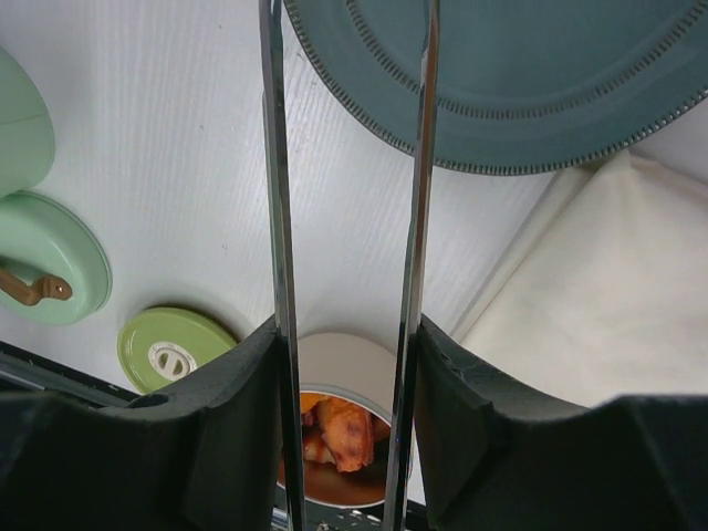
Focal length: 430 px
farther object (the spot at (191, 258) | the spot at (491, 186)): The spot at (191, 258).
distance from camera to the spot at (436, 357): 9.8 cm.
sensor-to-spot at (431, 375) distance: 9.4 cm.
true distance the spot at (84, 199) to the spot at (191, 258): 8.5 cm.
the spot at (513, 325) z-depth: 26.8 cm.
the spot at (113, 19)-to-spot at (84, 199) depth gap: 6.3 cm.
